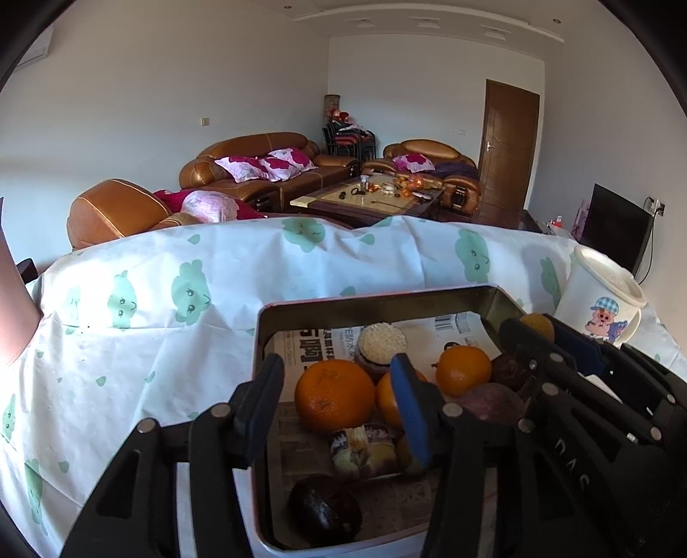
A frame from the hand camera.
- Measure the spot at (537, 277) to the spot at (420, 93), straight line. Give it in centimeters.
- 427.7 cm or so.
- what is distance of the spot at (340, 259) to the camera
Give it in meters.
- I'd say 0.226 m.
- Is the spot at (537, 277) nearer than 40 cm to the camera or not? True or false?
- true
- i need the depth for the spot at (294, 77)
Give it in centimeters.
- 279.0 cm from the camera.
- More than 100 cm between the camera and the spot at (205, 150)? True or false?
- true
